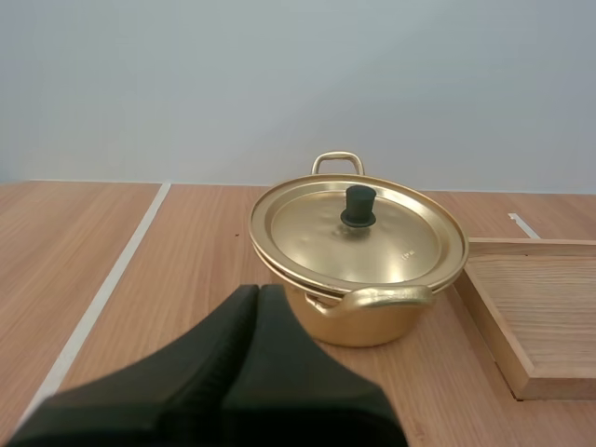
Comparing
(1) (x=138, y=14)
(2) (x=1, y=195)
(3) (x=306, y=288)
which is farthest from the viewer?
(2) (x=1, y=195)

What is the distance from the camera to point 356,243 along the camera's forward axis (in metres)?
0.260

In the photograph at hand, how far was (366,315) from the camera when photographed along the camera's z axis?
0.758ft

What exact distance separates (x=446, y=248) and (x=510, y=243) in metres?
0.142

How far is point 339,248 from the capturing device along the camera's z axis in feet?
0.839

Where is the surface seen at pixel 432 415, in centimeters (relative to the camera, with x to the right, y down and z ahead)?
(8.2, 12.5, 23.1)

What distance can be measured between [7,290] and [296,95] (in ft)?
1.126

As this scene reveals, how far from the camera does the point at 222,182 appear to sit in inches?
19.22

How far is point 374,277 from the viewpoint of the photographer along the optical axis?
23.7cm

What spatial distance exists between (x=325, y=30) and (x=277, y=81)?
0.076 m

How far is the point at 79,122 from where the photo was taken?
434mm

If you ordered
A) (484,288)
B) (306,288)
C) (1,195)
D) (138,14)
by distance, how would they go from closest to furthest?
(306,288)
(484,288)
(138,14)
(1,195)

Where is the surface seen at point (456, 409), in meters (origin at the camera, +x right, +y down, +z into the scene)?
(0.100, 0.123, 0.236)

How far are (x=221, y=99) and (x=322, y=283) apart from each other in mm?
295

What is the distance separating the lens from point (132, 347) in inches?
10.39

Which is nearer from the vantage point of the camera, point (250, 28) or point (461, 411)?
point (461, 411)

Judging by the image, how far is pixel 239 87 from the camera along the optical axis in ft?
1.376

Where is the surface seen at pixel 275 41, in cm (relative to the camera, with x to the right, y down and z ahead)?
(-3.2, -19.8, 39.4)

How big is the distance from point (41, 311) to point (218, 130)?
266 millimetres

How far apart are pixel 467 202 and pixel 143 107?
0.427 meters

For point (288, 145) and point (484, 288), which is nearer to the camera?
point (484, 288)

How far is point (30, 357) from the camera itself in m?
0.253

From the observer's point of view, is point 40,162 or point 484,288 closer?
point 484,288
